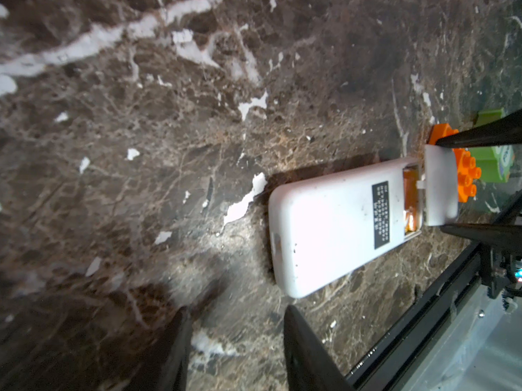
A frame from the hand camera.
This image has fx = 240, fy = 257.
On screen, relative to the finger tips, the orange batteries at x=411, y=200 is higher.
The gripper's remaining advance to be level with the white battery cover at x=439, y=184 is 72 millimetres.
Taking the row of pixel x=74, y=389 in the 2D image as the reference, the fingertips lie above it.
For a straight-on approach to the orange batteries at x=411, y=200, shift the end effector 123 millimetres right and 6 millimetres up.
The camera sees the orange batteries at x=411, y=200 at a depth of 162 millimetres.
